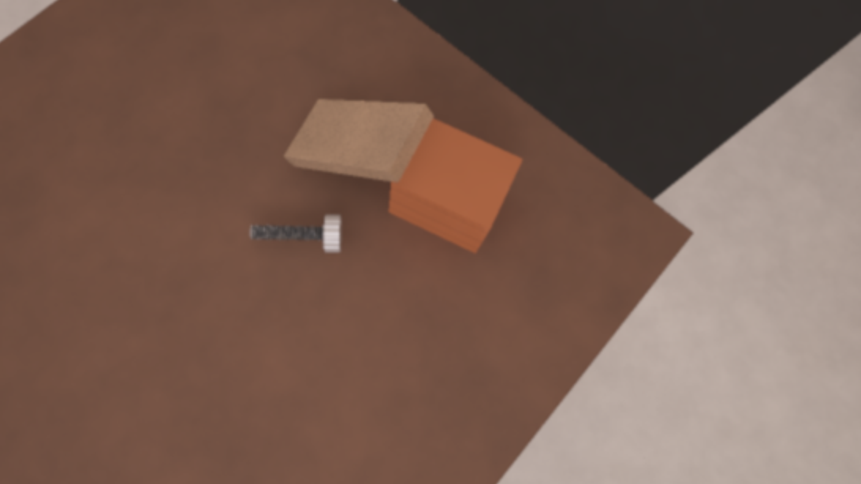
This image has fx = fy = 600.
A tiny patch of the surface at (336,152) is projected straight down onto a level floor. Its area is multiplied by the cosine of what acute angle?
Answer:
~35°
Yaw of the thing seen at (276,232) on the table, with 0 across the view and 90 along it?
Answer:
~1°
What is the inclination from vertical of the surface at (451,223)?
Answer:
~0°
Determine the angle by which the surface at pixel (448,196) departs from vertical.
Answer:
~90°
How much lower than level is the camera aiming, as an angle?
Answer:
~72°
